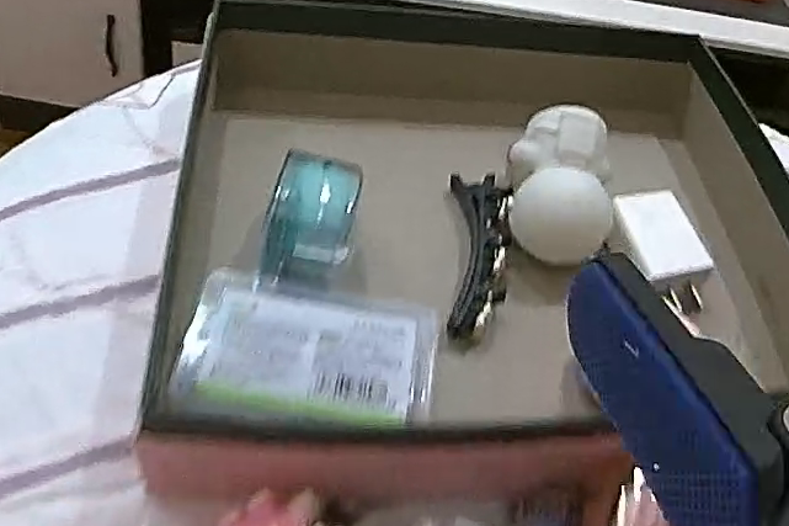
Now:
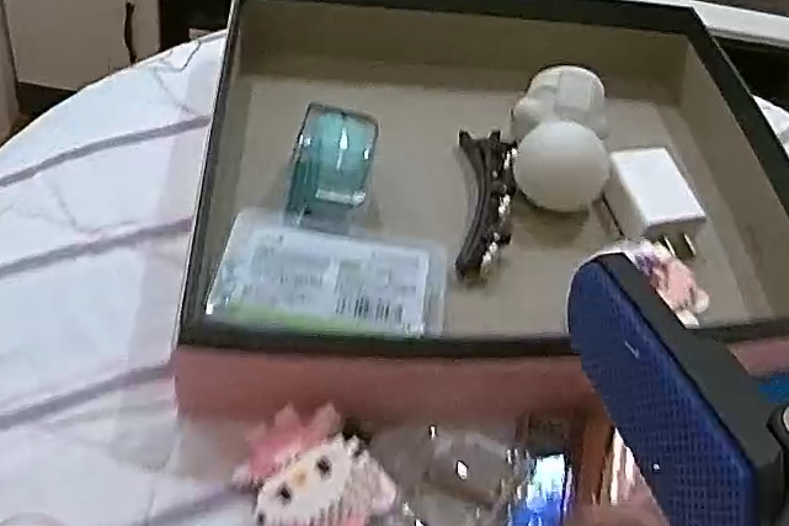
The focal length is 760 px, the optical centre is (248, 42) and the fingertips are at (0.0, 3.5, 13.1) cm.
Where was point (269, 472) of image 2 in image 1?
out of view
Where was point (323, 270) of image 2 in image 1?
[300, 343]
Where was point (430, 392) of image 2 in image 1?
[416, 472]
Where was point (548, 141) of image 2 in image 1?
[547, 189]
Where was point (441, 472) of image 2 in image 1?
out of view
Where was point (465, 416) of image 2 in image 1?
[454, 498]
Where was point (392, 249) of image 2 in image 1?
[376, 317]
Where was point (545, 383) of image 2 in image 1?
[542, 461]
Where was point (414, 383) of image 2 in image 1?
[399, 464]
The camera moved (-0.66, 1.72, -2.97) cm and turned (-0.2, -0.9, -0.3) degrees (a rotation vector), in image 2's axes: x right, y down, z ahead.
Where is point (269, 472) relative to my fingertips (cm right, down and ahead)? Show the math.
In image 1: out of view, so can't triangulate
Depth ≈ 23.0 cm
Right of the camera ≈ 0.7 cm
Down from the camera ≈ 14.7 cm
Offset = (right, down, depth) - fingertips = (0.7, 14.7, 23.0) - (0.0, 3.5, 13.1) = (0.7, 11.2, 9.9) cm
Between the fingers? no
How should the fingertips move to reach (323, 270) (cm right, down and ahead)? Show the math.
In image 1: (300, 343)
Lens distortion: too large to triangulate
Depth ≈ 28.2 cm
Right of the camera ≈ 2.9 cm
Down from the camera ≈ 8.7 cm
Offset = (right, down, depth) - fingertips = (2.9, 8.7, 28.2) - (0.0, 3.5, 13.1) = (2.9, 5.2, 15.1) cm
Between the fingers? no
